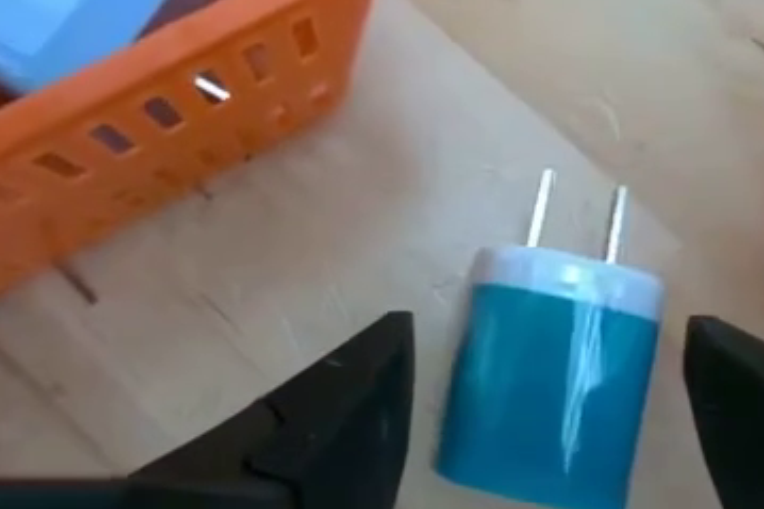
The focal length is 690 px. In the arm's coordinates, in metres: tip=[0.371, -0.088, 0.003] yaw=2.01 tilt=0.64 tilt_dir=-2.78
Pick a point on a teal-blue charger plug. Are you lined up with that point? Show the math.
Teal-blue charger plug: pixel (554, 390)
Spot straight below the gripper: (552, 344)
Error right in the image ≈ 0.000 m
Error up in the image ≈ -0.008 m
Image right, in the arm's axes = (cos(yaw), sin(yaw)) = (cos(2.01), sin(2.01)) = (-0.425, 0.905)
Image up, in the arm's axes = (-sin(yaw), cos(yaw)) = (-0.905, -0.425)
Move = error right · image right + error up · image up = 0.000 · (-0.425, 0.905) + (-0.008) · (-0.905, -0.425) = (0.007, 0.003) m
Target = tip + move = (0.371, -0.088) + (0.007, 0.003) = (0.378, -0.085) m
Distance to move = √(0.007² + 0.003²) = 0.008 m
Lined up (within 0.02 m)? 0.008 < 0.02, so yes
